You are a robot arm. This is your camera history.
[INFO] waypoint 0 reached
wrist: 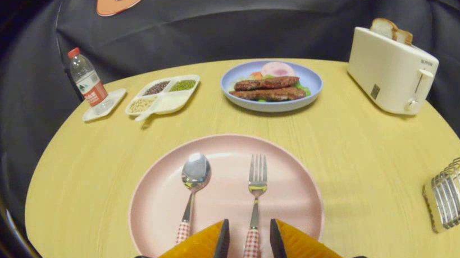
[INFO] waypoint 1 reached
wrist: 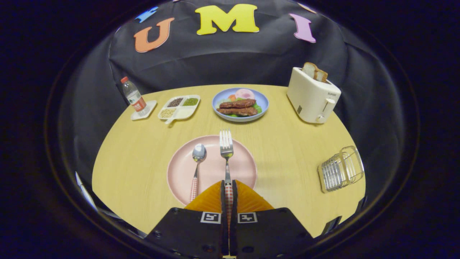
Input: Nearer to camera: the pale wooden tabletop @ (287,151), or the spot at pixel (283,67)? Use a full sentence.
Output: Of the pale wooden tabletop @ (287,151) and the spot at pixel (283,67), nearest the camera position is the pale wooden tabletop @ (287,151).
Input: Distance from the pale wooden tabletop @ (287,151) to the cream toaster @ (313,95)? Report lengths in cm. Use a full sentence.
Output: distance from the cream toaster @ (313,95) to the pale wooden tabletop @ (287,151) is roughly 21.0 centimeters
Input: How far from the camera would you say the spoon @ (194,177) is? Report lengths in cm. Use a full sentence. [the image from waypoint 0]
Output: Along the camera's viewing axis, the spoon @ (194,177) is 20.7 centimeters out.
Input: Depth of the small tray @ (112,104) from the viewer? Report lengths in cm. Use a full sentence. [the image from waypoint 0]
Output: The z-distance from the camera to the small tray @ (112,104) is 40.7 centimeters.
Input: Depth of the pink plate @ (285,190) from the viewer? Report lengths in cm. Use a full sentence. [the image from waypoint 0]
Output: The distance between the lens and the pink plate @ (285,190) is 18.0 centimeters.
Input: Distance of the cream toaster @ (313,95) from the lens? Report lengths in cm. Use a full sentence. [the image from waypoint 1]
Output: The cream toaster @ (313,95) lies at roughly 27.1 centimeters from the camera.
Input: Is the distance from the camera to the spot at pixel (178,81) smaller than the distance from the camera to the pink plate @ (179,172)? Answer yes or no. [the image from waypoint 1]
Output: No.
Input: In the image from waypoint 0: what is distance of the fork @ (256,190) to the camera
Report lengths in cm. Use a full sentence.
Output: The distance between the camera and the fork @ (256,190) comes out to 18.7 centimeters.
